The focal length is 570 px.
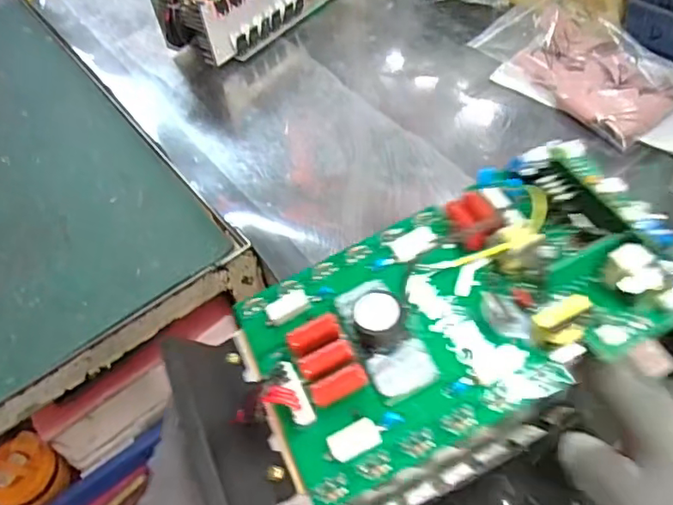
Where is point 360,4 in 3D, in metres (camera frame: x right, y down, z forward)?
(0.034, -0.358, 0.803)

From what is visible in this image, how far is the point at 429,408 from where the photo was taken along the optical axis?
283mm

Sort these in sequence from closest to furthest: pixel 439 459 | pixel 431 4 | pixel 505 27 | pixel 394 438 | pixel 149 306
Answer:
pixel 394 438
pixel 439 459
pixel 149 306
pixel 505 27
pixel 431 4

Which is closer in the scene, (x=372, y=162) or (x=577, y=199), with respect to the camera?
(x=577, y=199)

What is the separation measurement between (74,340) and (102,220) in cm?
13.8

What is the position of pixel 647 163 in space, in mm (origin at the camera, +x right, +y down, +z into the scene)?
(320, -92, 589)

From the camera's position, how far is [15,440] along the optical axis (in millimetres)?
740

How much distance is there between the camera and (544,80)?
0.631 m

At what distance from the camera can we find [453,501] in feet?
1.339

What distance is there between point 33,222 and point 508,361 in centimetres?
51.6

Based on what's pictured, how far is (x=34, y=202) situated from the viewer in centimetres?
60.8

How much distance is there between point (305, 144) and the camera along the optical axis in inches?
24.75

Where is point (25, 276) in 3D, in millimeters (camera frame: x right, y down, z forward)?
(-302, 22, 541)

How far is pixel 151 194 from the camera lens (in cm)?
59.8

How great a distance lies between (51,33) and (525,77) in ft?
2.217

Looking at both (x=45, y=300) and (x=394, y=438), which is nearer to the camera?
(x=394, y=438)

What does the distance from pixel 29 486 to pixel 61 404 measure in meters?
0.132

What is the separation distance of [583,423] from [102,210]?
1.593 feet

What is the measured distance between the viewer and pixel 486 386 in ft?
0.924

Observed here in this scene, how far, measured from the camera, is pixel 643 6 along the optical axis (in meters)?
0.644

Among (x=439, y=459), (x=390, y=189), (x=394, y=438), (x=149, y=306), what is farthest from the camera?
(x=390, y=189)

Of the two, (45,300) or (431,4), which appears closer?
(45,300)

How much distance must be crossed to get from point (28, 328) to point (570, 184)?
18.25 inches
